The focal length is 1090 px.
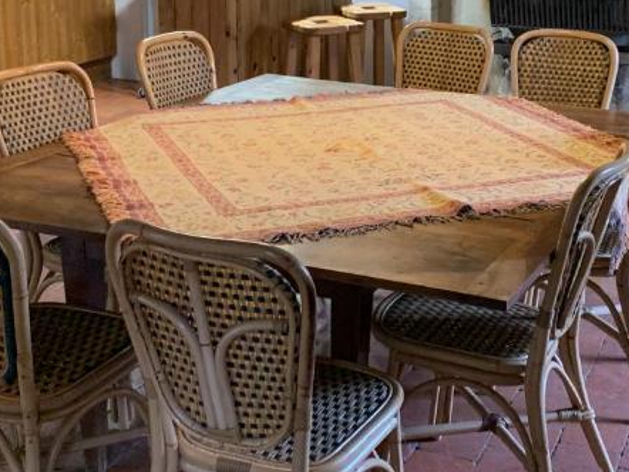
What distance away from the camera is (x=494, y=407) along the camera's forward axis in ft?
9.88

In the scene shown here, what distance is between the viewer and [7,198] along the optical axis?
2446 mm

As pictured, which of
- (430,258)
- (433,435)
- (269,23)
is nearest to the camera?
(430,258)

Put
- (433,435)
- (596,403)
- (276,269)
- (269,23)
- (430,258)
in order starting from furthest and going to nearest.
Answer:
1. (269,23)
2. (596,403)
3. (433,435)
4. (430,258)
5. (276,269)

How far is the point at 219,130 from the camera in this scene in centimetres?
297

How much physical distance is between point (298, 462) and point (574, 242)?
0.65m

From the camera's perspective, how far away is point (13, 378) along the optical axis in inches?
82.2

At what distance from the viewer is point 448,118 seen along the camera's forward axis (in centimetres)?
309

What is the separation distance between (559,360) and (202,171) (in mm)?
983

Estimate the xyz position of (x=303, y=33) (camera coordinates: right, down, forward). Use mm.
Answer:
(-51, -1005, 5389)

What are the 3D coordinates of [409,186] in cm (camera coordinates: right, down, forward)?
(21, -11, 244)

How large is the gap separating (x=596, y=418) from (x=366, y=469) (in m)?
1.06

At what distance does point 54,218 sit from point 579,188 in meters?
1.07

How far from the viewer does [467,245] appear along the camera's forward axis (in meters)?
2.12

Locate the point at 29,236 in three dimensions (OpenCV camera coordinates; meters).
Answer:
(-0.73, 0.00, 2.90)

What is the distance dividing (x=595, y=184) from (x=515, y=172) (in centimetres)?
59

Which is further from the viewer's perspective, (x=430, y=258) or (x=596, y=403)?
(x=596, y=403)

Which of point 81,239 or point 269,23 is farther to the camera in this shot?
point 269,23

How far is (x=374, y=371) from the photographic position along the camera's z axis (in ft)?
7.14

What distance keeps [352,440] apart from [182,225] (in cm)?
55

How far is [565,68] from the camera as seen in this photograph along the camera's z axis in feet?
12.0

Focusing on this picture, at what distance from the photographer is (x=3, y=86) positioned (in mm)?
2917
